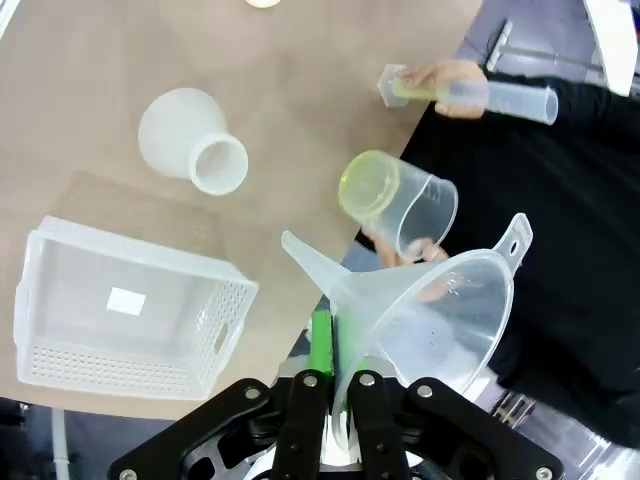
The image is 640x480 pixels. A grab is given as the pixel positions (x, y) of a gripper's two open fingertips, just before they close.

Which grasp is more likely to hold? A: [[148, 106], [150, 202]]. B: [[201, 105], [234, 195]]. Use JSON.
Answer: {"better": "B", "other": "misses"}

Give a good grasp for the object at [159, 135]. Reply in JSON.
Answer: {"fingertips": [[199, 194], [233, 124]]}

